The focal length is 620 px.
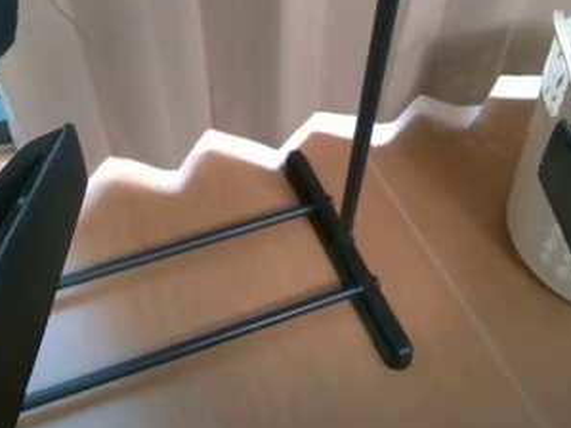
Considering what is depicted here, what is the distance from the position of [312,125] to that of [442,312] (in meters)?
0.435

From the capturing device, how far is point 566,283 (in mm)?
944

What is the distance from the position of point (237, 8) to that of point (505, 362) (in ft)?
2.112

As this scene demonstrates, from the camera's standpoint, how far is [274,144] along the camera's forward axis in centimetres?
112.1

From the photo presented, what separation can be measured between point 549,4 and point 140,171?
31.36 inches

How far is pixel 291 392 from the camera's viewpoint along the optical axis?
87.0 centimetres

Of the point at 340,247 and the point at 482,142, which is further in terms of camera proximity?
the point at 482,142

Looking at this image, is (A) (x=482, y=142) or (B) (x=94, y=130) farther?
(A) (x=482, y=142)

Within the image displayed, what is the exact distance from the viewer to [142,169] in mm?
1075

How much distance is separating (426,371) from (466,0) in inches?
24.04

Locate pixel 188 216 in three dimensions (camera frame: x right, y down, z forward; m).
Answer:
(-0.164, 0.003, 1.053)

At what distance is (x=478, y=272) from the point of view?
1.007m

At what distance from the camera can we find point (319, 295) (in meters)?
0.957

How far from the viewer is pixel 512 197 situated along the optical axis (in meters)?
1.012

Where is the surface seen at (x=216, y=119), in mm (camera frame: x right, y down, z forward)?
(-123, -171, 1112)

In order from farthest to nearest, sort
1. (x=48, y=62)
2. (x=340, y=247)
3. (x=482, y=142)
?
(x=482, y=142) > (x=340, y=247) > (x=48, y=62)

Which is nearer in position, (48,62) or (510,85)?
(48,62)

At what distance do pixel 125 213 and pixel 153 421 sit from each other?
0.361 metres

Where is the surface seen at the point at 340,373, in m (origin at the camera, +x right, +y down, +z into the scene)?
(0.077, 0.220, 0.889)

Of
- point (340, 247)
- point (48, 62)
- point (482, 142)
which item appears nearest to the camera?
point (48, 62)

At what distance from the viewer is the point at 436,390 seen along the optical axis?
0.880 metres

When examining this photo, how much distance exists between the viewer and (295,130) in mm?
1146

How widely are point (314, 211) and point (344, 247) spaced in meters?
0.098
